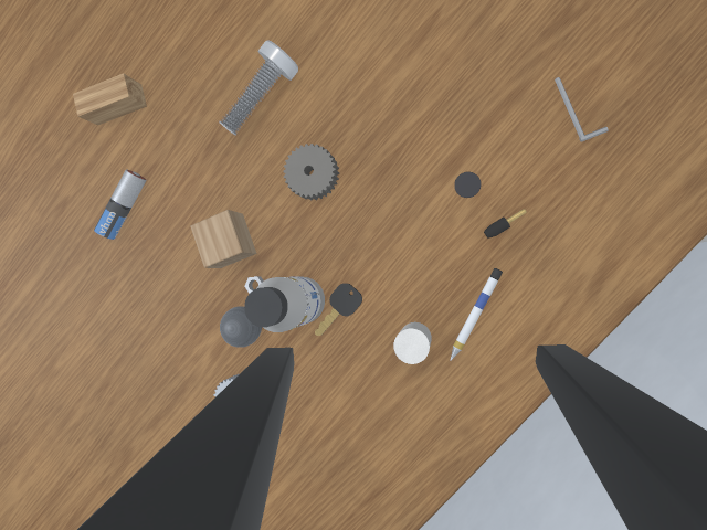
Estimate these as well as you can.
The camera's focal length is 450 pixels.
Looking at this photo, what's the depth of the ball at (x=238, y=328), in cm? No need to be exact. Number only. 40
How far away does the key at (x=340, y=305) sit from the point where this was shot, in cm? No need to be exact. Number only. 42
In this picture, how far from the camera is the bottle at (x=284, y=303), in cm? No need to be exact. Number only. 34
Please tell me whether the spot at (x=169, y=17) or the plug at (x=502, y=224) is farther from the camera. spot at (x=169, y=17)
